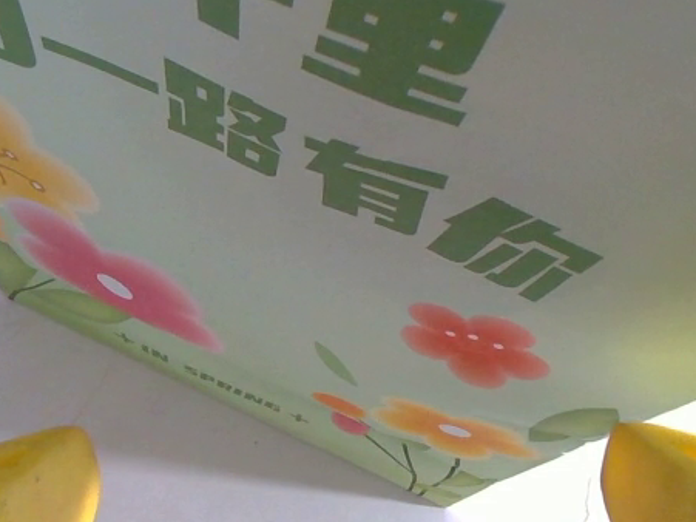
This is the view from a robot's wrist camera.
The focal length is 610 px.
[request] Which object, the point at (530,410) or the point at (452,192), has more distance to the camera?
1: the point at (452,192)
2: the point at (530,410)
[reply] 2
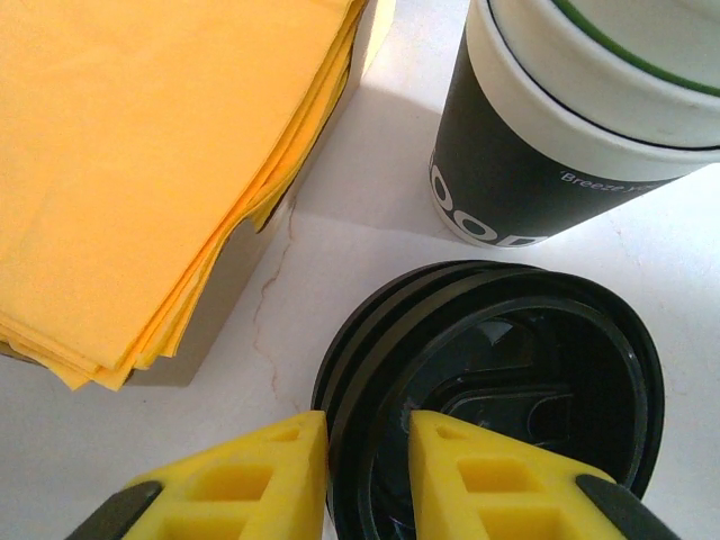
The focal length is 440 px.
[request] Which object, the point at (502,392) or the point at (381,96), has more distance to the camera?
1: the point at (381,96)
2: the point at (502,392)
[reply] 1
